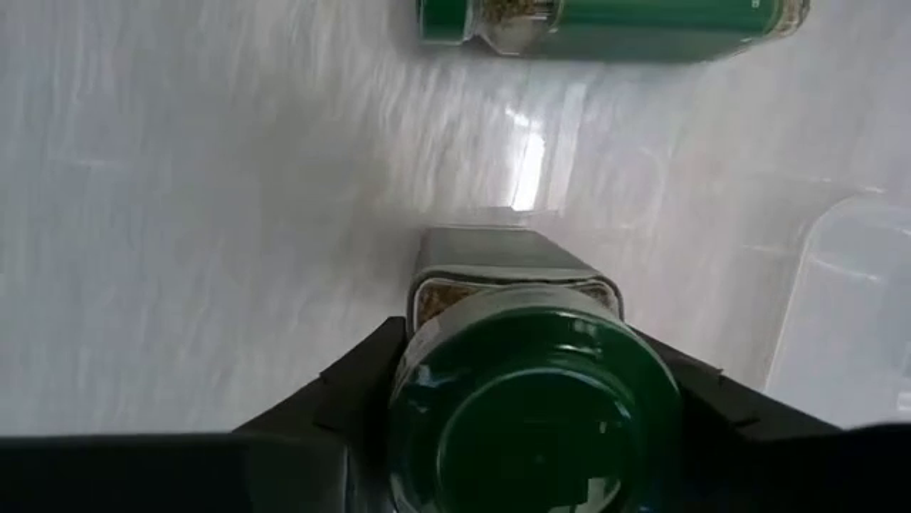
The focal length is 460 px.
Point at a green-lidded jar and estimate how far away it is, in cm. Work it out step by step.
Location: (535, 398)
Edges: (390, 399), (679, 399)
Span in the image = 679 − 390 = 289 px
True span ≈ 4.4 cm
Distance from the camera = focal length × true span ÷ span in the image = 460 × 4.4 ÷ 289 = 7.0 cm
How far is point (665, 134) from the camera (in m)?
0.177
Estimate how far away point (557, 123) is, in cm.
17.2
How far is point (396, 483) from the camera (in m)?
0.070
